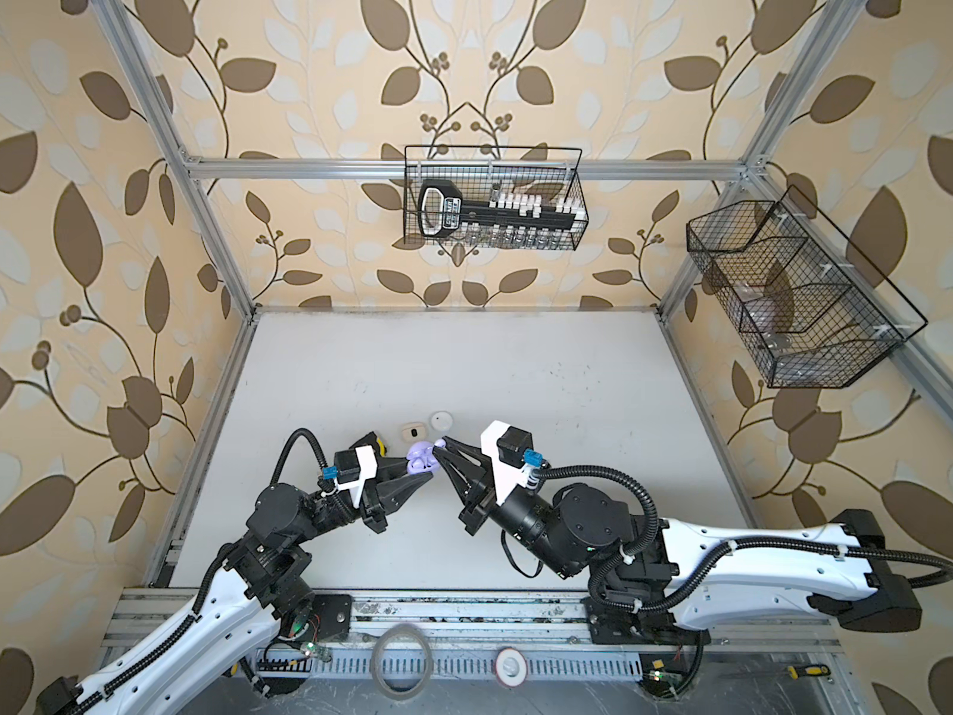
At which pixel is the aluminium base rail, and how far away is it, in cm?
(412, 637), 69.7 cm
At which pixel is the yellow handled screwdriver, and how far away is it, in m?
(795, 672), 0.695 m
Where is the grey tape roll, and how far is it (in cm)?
(377, 651), 68.6 cm
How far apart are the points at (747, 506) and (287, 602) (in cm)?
92.4
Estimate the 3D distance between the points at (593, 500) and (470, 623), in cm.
46.8
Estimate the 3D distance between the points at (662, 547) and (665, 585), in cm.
3.7
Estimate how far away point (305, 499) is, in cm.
54.3
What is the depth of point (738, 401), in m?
0.983
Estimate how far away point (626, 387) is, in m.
1.065
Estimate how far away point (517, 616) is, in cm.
76.3
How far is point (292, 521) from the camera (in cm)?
51.2
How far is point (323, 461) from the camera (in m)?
0.541
